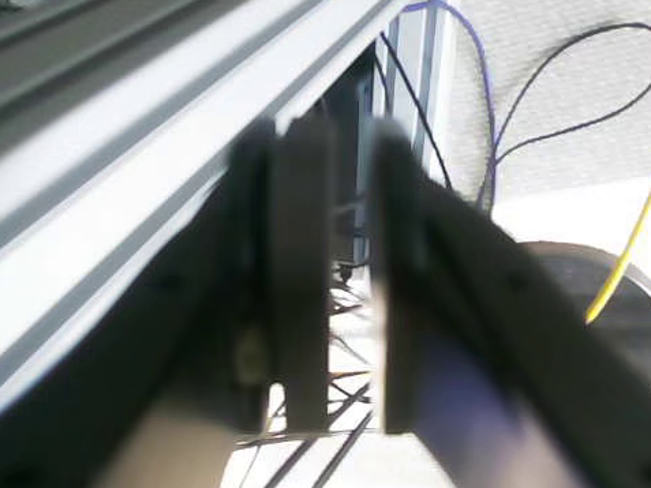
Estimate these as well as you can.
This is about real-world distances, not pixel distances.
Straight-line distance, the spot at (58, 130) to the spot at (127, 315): 0.10 m.
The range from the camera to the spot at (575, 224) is 0.70 m.
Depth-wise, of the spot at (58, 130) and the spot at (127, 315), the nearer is the spot at (127, 315).
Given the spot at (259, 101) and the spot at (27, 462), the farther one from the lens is the spot at (259, 101).
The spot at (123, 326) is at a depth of 0.08 m.
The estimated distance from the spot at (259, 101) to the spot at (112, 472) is 0.22 m.
